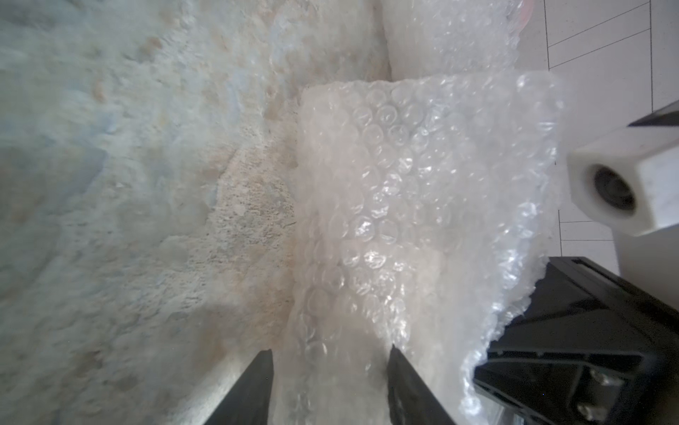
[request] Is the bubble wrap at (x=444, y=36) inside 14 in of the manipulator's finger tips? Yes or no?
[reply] yes
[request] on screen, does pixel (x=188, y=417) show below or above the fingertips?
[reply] below
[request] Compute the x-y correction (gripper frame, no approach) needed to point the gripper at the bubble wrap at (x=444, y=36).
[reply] 2.7 in to the right and 4.5 in up
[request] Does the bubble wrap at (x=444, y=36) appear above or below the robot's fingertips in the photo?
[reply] above
